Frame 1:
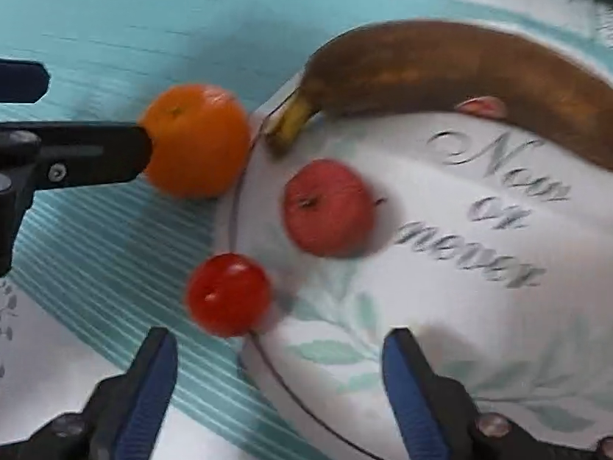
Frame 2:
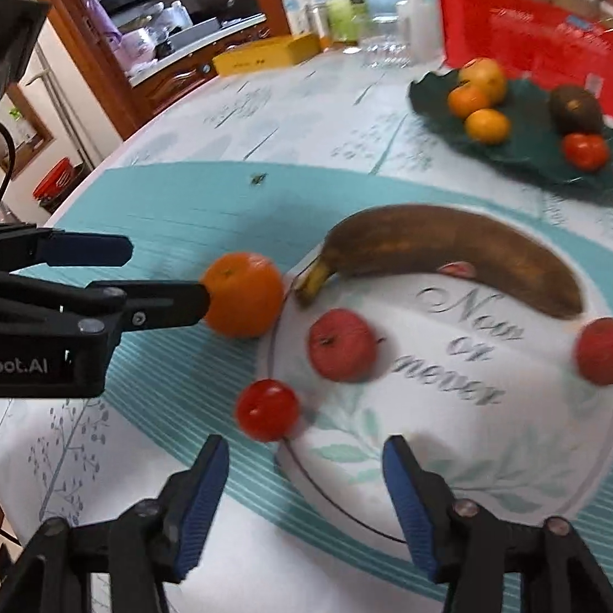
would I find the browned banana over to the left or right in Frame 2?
right
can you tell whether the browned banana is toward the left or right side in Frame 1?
right
